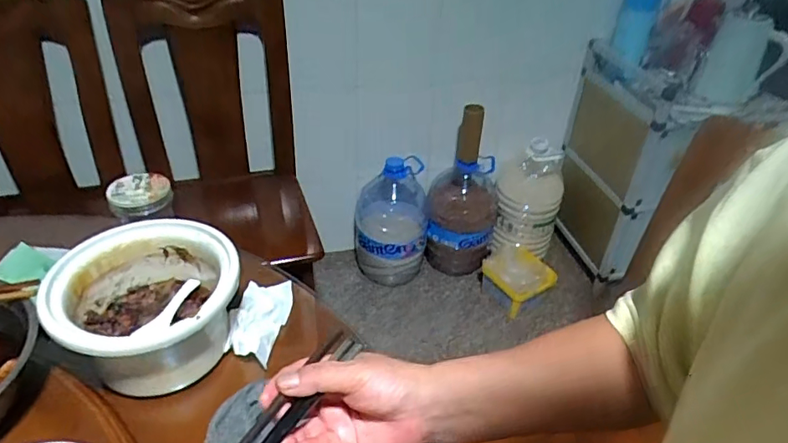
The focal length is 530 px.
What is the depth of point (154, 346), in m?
0.58
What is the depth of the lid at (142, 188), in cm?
75.9
